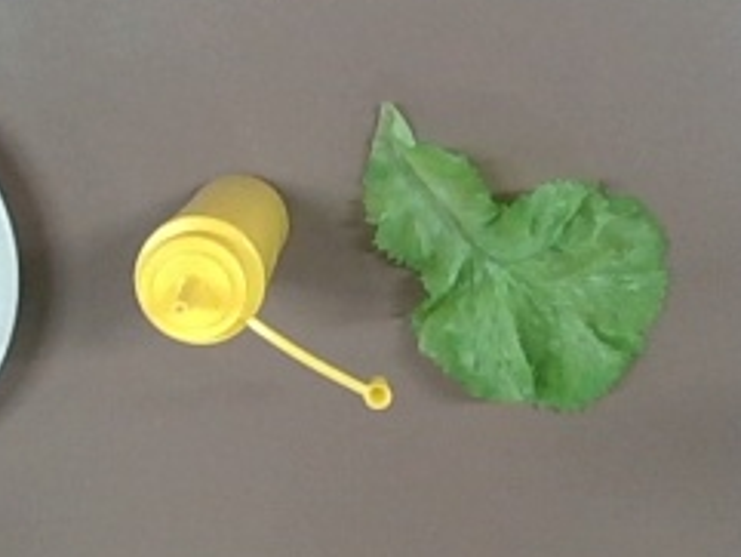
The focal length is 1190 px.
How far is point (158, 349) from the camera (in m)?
0.581
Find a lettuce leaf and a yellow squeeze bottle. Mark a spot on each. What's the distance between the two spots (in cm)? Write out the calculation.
Lettuce leaf: at (551, 278), depth ≈ 55.7 cm
Yellow squeeze bottle: at (201, 263), depth ≈ 41.9 cm
Offset across the image ≈ 14.4 cm
Depth offset = 55.7 - 41.9 = 13.8 cm
Distance = sqrt(offset across the image^2 + depth offset^2) = sqrt(14.4^2 + 13.8^2) = 19.9 cm
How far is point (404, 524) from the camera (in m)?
0.599
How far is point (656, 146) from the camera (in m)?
0.560
